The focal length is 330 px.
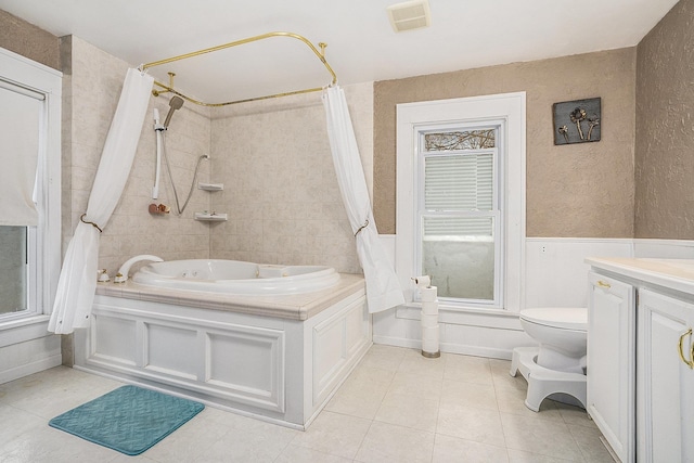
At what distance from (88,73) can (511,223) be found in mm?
3275

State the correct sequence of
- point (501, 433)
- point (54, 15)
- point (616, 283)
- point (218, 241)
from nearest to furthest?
point (616, 283)
point (501, 433)
point (54, 15)
point (218, 241)

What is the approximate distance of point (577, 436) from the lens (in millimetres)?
1583

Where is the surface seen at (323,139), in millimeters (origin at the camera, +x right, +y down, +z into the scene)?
(-214, -846, 3004)

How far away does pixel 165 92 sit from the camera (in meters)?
2.85

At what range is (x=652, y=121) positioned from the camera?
2080mm

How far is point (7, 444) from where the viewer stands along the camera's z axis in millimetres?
1486

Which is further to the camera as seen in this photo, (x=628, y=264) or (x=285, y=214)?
(x=285, y=214)

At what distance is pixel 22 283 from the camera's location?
7.22ft

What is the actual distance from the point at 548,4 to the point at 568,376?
2.11m

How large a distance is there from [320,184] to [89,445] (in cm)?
227

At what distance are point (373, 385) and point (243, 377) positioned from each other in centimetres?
82

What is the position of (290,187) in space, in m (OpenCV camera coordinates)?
(-0.54, -0.42, 3.12)

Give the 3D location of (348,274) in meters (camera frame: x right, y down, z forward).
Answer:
(0.01, 0.37, 2.82)

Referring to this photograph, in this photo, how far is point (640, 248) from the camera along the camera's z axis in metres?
2.20

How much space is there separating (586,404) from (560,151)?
169 centimetres

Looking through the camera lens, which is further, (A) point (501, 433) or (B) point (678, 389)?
(A) point (501, 433)

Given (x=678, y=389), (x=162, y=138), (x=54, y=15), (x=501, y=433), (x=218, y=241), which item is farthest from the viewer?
(x=218, y=241)

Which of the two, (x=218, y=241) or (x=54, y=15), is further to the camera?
(x=218, y=241)

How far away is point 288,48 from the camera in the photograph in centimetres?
237

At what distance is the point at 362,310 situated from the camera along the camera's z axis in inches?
104

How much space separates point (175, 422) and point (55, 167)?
1.89 meters

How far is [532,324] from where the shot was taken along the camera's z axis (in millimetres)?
1857
